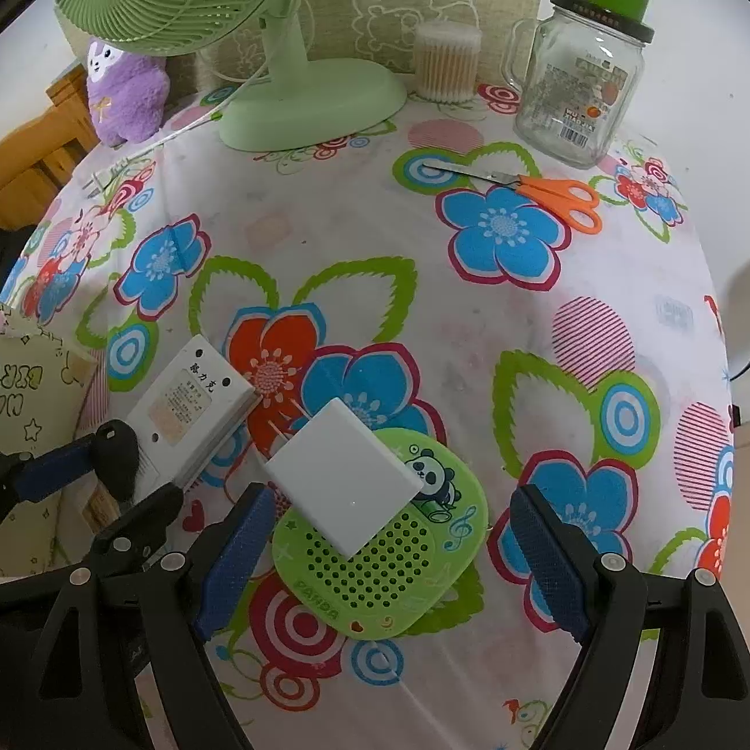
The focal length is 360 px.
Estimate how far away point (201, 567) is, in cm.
7.0
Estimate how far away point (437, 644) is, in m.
0.129
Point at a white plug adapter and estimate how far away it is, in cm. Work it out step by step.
Position in the image: (346, 479)
Endpoints: (299, 431), (387, 523)
Span in pixels = √((387 - 299)² + (523 - 431)²) = 127 px
Actual span ≈ 4.5 cm
Distance = focal length · actual span / span in pixels = 360 · 4.5 / 127 = 12.8 cm
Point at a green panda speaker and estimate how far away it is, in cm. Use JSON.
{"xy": [395, 577], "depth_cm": 13.3}
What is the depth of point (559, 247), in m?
0.185
